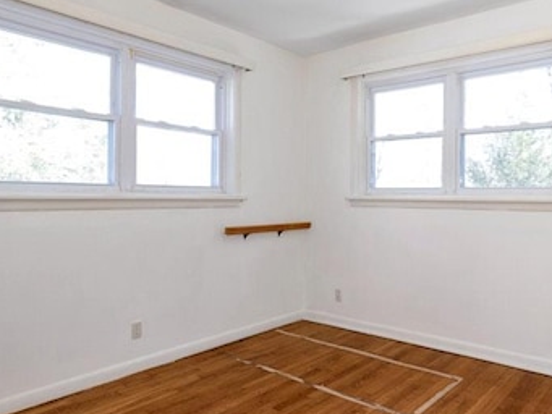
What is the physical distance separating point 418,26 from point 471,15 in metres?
0.44

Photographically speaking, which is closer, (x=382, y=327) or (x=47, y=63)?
(x=47, y=63)

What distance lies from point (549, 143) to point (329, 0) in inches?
71.8

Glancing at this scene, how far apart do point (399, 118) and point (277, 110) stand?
1.12 meters

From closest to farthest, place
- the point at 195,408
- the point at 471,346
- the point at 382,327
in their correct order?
the point at 195,408 → the point at 471,346 → the point at 382,327

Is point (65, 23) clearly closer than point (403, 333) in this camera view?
Yes

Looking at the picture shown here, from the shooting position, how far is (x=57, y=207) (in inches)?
114

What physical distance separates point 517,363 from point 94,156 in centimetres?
320

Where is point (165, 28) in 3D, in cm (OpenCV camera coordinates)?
(-76, -128, 341)

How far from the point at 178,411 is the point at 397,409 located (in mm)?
1226

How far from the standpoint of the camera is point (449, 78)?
11.2 ft

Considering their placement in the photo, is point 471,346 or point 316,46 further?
point 316,46

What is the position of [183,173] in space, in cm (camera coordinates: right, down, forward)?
(-68, -25, 363)

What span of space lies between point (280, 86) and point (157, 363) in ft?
8.42

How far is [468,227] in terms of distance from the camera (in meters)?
3.23

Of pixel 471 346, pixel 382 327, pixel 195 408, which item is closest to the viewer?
pixel 195 408

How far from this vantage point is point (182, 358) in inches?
136

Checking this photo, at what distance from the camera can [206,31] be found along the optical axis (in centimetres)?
365

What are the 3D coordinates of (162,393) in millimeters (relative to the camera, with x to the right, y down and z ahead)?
(-664, 1140, 2862)

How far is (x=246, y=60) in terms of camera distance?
386 cm

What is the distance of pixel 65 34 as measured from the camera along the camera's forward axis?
2974mm

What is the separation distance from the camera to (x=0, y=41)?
2789 mm

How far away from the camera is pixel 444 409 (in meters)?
2.42
